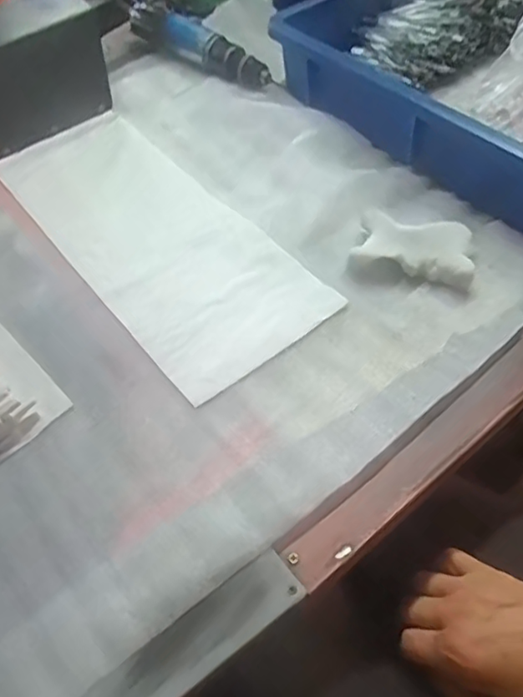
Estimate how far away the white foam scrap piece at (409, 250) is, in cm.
48.3
